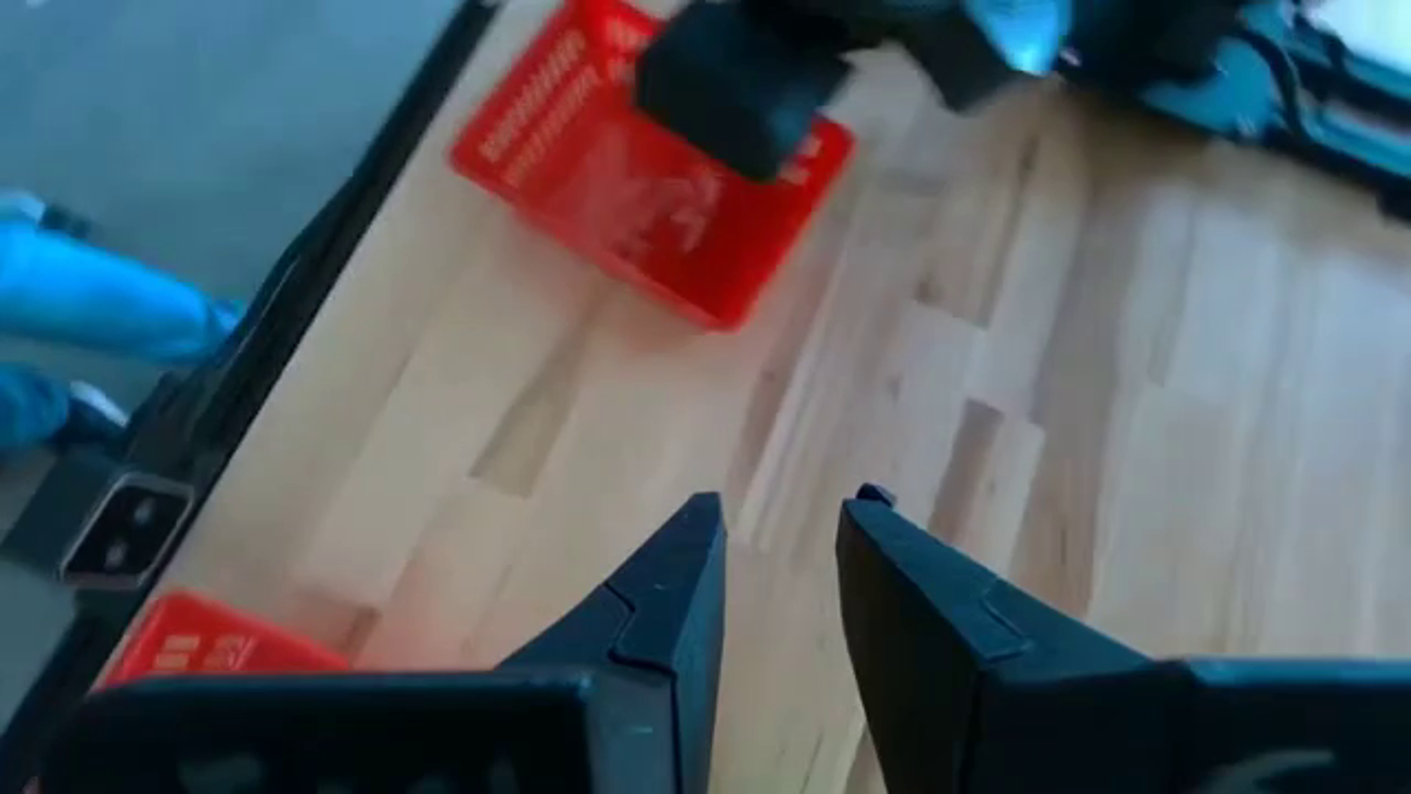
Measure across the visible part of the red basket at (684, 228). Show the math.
Real size ~ 15.1 cm
Edges: (509, 75), (794, 239)
Size in pixels = sqrt((794 - 509)**2 + (239 - 75)**2) = 329 px
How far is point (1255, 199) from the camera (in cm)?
41.9
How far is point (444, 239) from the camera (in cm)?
36.2
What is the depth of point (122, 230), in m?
1.151
